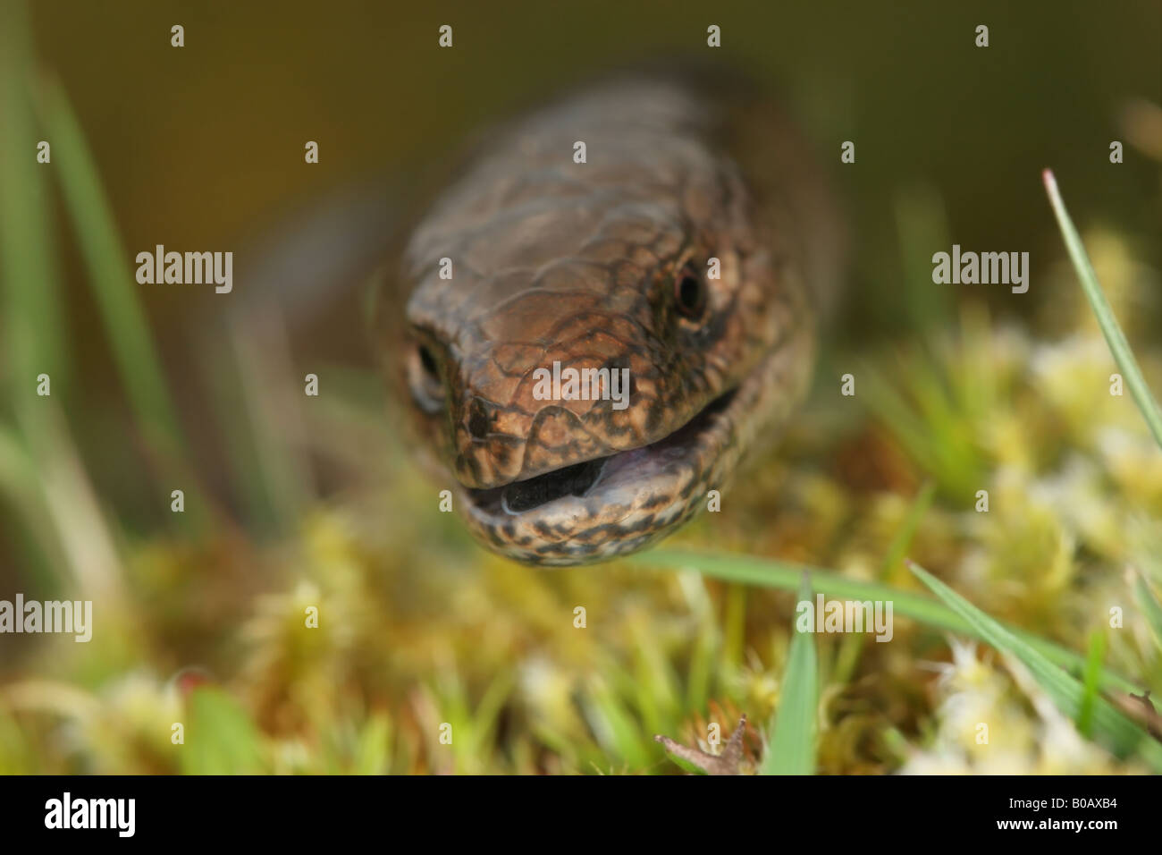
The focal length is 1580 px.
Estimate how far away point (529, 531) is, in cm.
4.6
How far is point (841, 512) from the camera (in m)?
0.06
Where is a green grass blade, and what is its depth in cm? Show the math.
Location: (856, 591)
Edge pixels: (627, 560), (1139, 689)
Size in pixels = √((1139 − 627)² + (689 − 560)²) = 528 px
Physical size ≈ 1.4 cm
Distance = focal length × physical size / size in pixels = 1580 × 1.4 / 528 = 4.2 cm
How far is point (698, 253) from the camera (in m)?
0.05
